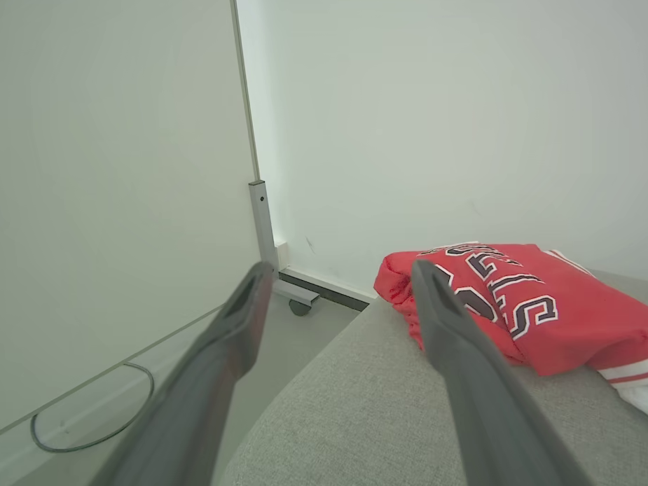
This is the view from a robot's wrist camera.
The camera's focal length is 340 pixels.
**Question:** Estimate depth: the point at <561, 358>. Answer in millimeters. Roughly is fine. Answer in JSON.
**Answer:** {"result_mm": 256}

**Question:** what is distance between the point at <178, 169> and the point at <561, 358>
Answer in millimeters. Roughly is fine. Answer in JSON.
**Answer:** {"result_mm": 788}

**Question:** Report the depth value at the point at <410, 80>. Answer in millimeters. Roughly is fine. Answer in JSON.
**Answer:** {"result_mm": 712}

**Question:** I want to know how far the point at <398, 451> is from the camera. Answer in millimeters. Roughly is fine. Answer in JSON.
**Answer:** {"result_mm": 248}

